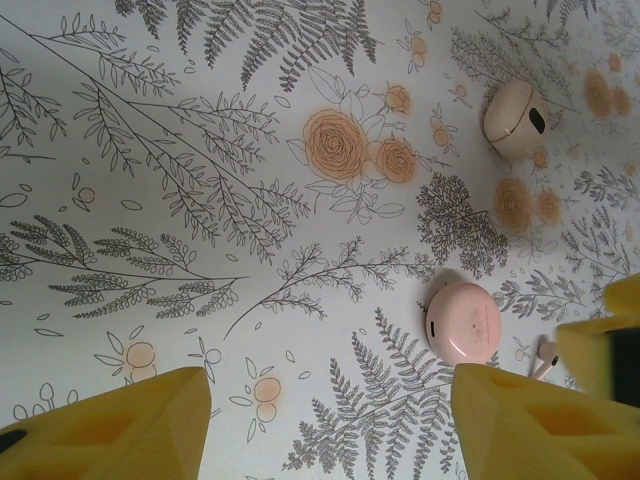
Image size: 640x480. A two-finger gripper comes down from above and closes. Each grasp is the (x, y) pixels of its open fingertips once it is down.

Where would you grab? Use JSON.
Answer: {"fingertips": [[495, 163], [503, 78]]}

